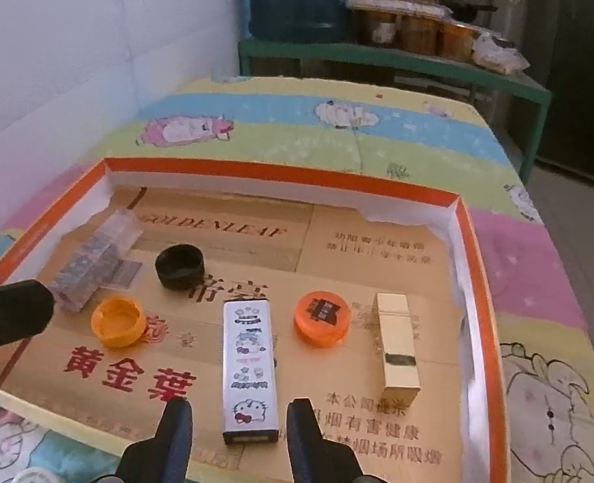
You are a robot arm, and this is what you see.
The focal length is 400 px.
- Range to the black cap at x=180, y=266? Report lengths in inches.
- Approximately 9.5 in
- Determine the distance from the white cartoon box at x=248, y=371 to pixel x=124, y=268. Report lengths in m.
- Approximately 0.122 m
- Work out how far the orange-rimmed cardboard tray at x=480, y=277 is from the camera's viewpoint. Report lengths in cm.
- Approximately 21.6 cm
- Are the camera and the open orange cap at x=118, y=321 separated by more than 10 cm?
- Yes
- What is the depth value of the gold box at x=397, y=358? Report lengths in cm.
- Approximately 18.3 cm
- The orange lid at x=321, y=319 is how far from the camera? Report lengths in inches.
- Approximately 8.1 in
